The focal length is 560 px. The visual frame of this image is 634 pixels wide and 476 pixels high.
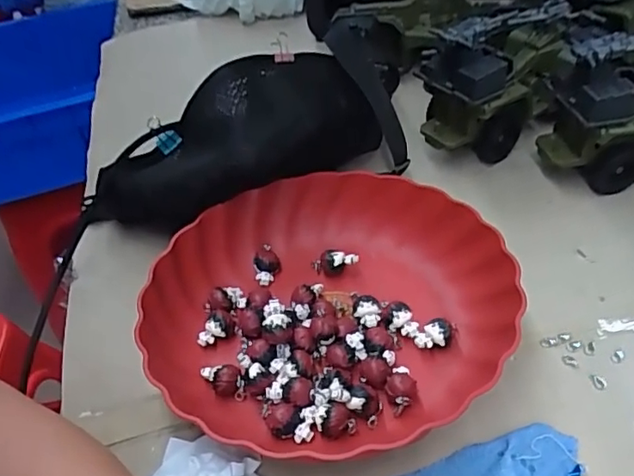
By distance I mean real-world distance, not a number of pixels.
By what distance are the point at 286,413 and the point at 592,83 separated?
33.5cm

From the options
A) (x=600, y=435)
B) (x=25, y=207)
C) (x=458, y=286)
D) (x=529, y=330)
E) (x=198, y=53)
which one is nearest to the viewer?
(x=600, y=435)

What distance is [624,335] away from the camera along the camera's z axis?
36.9 cm

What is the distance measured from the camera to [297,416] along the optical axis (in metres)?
0.33

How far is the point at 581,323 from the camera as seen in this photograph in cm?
37.5

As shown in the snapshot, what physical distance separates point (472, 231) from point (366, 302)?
0.312 ft

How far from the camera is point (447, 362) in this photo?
0.36 metres

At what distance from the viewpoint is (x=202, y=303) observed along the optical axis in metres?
0.41

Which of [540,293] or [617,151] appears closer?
[540,293]

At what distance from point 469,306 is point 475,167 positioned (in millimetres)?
178

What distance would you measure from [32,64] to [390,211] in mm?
1029

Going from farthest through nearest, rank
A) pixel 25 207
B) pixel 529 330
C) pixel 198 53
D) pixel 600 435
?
pixel 25 207, pixel 198 53, pixel 529 330, pixel 600 435

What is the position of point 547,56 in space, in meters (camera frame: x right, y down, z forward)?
(0.210, -0.162, 0.526)

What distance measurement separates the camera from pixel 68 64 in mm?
1168

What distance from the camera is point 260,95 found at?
1.525ft

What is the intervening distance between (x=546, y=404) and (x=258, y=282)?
0.730 ft

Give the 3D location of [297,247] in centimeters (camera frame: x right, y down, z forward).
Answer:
(-1.5, 0.9, 44.8)

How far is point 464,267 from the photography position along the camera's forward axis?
0.41 m

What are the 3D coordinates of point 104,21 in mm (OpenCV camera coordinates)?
(-384, -386, 1086)

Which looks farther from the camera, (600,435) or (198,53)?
(198,53)

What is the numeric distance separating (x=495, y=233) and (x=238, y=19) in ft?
1.71

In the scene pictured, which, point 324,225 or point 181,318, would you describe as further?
point 324,225

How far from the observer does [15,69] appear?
3.979 feet
